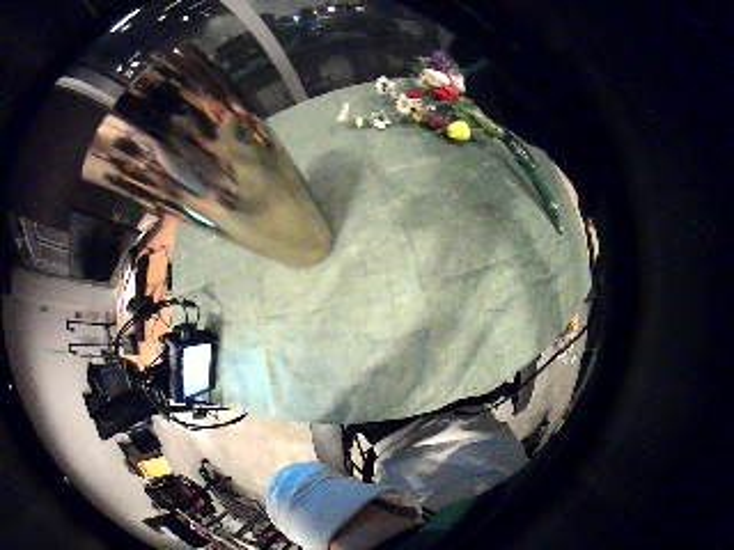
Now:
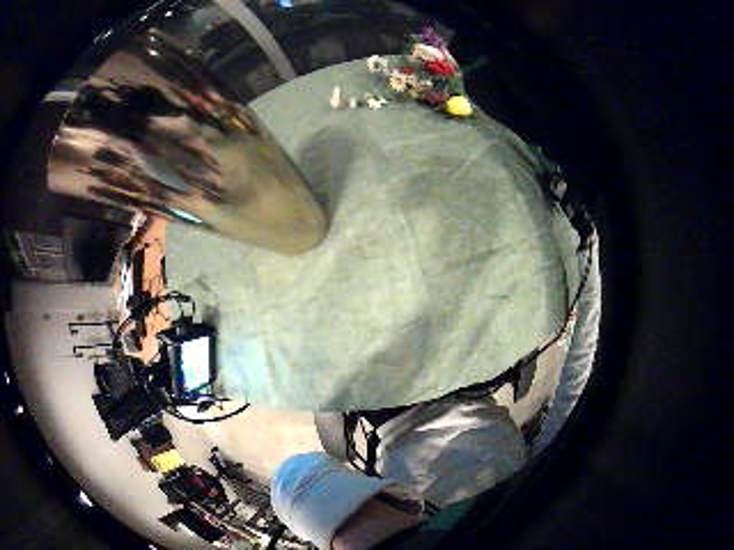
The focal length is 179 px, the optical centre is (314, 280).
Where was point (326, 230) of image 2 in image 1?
[332, 246]
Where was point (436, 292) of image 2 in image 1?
[435, 306]
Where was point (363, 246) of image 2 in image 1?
[366, 262]
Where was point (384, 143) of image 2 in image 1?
[388, 165]
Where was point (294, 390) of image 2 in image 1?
[294, 401]
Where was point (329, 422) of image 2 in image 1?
[326, 436]
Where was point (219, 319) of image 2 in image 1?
[222, 327]
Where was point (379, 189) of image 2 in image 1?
[382, 208]
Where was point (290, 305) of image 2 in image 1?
[293, 317]
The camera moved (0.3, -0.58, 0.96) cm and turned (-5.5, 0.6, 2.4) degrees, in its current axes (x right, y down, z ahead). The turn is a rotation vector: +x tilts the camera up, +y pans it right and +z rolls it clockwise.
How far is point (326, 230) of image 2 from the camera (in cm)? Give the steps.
Match in image 1: (332, 246)
Lens distortion: small
Corrected for the turn = (332, 246) rotated by (5.5, -0.6, -2.4) degrees = (329, 227)
Disparity in x = 329 − 326 = 3 px, too small to triangulate
Depth by eye ≈ 20.7 cm
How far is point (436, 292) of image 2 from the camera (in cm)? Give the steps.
Match in image 1: (435, 306)
Lens distortion: too large to triangulate
Depth by eye ≈ 16.5 cm
